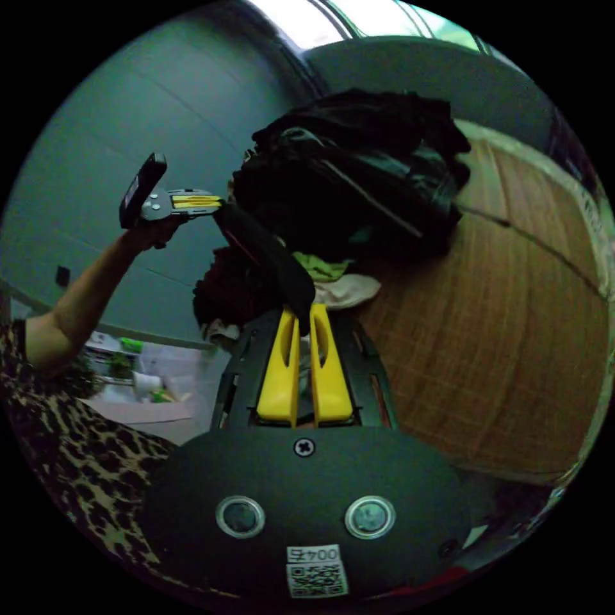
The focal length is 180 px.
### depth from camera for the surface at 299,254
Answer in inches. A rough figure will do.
22 inches

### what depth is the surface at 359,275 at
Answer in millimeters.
643 millimeters

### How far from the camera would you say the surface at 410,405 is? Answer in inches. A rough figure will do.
19 inches

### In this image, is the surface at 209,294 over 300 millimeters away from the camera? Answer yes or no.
Yes

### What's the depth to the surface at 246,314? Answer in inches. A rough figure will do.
22 inches

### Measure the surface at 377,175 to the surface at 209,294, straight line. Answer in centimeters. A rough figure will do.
74 centimeters

